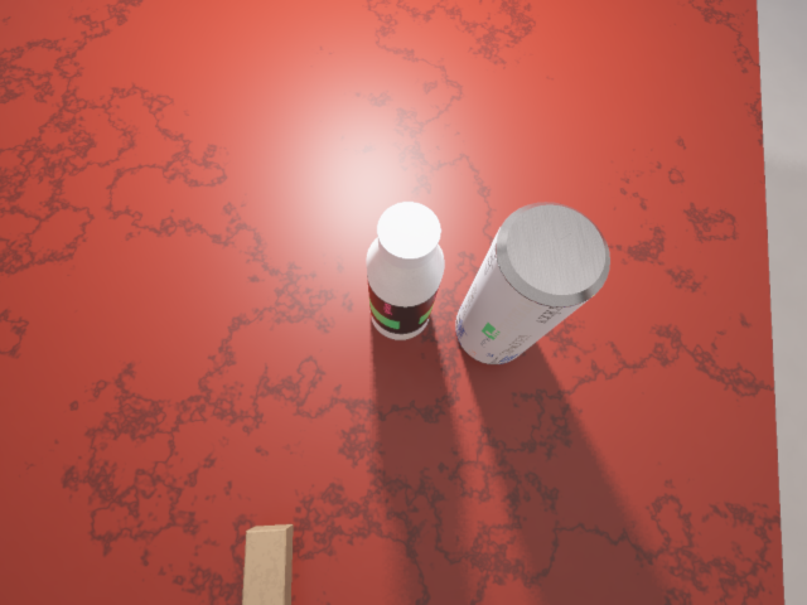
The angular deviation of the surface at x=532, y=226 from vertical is 90 deg.
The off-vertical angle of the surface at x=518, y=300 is 1 deg.
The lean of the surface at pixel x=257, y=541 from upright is 90 deg.
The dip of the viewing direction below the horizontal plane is 71 deg.
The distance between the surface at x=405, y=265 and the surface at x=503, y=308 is 2.1 inches.
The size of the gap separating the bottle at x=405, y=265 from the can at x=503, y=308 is 0.7 inches.
